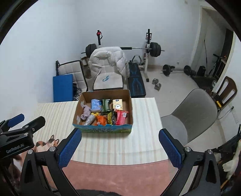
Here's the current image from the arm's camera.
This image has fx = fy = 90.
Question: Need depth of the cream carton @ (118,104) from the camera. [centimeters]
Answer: About 58.6 cm from the camera.

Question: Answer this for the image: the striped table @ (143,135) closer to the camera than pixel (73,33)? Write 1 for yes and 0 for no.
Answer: 1

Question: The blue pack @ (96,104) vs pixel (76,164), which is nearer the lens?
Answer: Pixel (76,164), I think.

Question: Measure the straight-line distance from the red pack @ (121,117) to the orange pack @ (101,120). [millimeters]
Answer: 119 mm or so.

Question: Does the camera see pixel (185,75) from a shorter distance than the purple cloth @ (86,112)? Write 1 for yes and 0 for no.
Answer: 0

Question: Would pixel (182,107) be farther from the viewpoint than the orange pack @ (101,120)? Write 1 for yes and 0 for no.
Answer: 1

